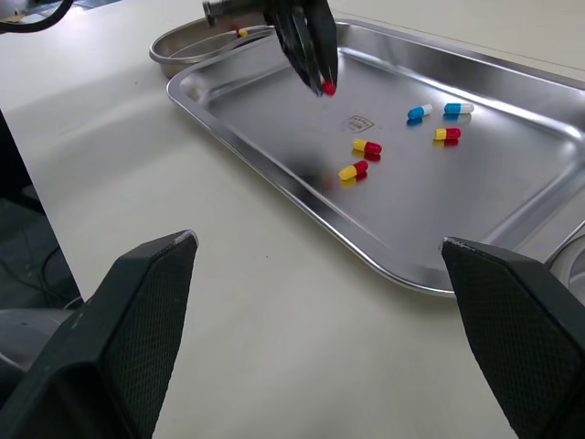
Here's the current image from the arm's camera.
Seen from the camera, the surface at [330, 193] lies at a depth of 22.0 cm.
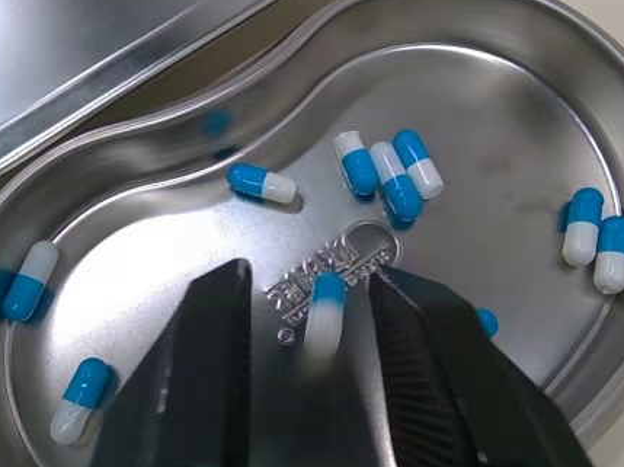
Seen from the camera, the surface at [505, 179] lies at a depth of 15.6 cm.
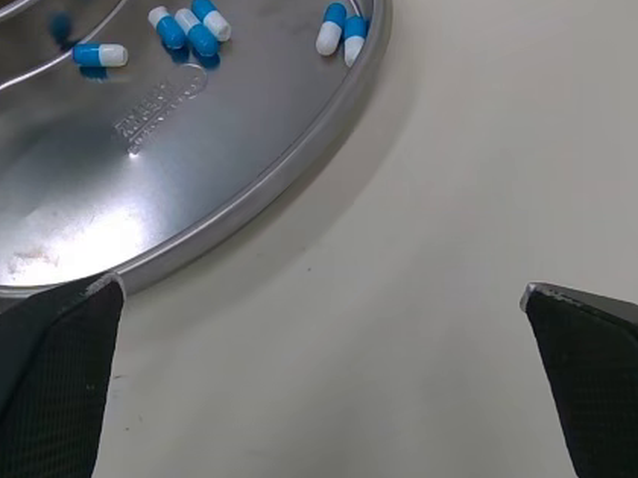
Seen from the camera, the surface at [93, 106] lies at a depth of 20.1 cm.
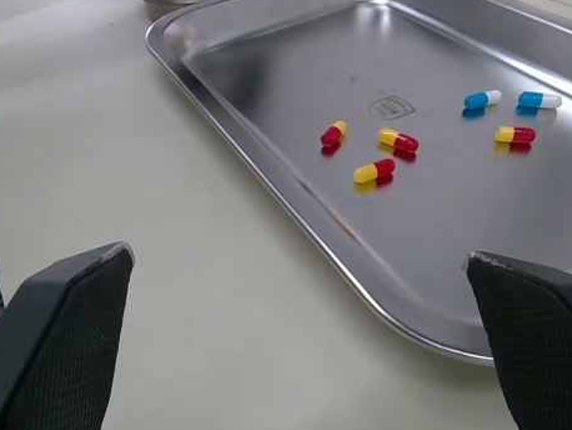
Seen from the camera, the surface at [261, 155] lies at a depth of 21.6 cm.
